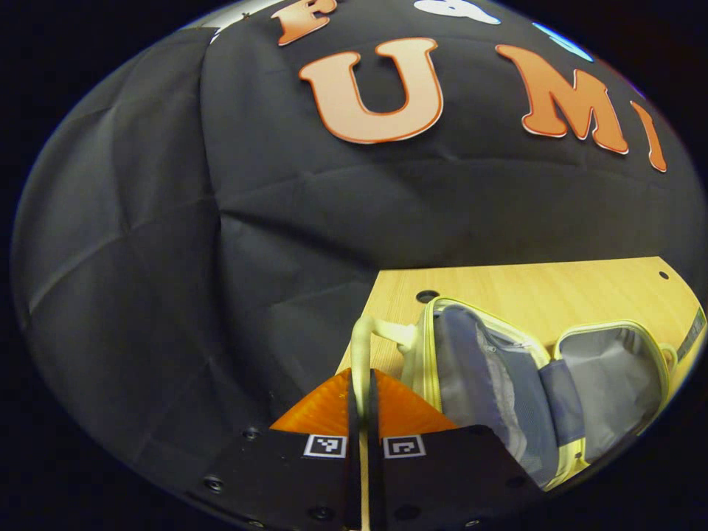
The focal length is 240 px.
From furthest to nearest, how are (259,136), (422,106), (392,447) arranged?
(259,136) → (422,106) → (392,447)

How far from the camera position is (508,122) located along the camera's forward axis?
161mm

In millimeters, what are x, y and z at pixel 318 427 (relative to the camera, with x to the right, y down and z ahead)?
(-15, 73, 72)

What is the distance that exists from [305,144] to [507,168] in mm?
244

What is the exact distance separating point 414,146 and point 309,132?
0.13 meters

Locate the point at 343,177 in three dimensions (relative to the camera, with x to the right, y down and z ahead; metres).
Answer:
(-0.014, -0.126, 0.279)

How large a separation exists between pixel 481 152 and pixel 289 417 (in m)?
0.30

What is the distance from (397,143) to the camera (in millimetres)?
225

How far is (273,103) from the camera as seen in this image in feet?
0.73

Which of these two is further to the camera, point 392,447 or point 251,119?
point 251,119

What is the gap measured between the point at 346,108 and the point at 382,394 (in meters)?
0.30

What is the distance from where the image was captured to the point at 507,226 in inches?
9.84

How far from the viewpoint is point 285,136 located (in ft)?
0.84

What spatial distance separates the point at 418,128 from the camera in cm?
20.3

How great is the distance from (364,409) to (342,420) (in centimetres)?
1.7

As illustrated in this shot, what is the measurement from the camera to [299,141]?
0.26m

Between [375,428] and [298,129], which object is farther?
[298,129]

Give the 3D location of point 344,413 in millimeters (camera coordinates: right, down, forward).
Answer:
(-5, 73, 85)

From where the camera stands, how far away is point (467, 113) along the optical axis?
6.92 inches

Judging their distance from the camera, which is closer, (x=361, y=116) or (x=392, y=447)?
(x=392, y=447)

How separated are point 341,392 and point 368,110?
285 mm

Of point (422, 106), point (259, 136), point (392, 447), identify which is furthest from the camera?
point (259, 136)

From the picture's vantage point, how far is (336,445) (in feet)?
0.19
